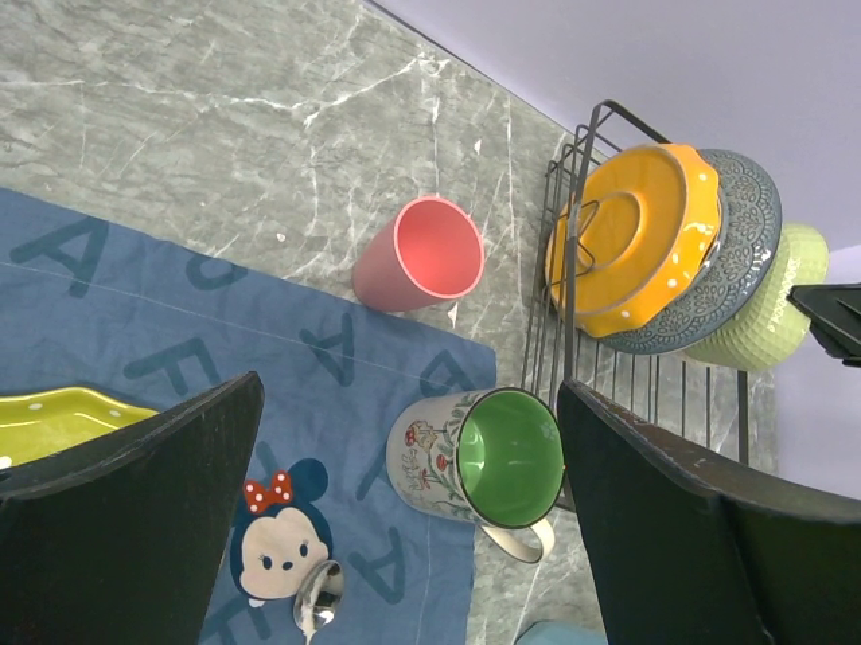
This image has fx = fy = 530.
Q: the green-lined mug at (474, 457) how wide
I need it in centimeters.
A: 13.6 centimeters
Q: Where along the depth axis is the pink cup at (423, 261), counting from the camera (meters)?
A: 0.450 meters
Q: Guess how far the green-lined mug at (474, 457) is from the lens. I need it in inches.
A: 18.5 inches
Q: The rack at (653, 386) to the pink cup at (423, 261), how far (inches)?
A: 14.8 inches
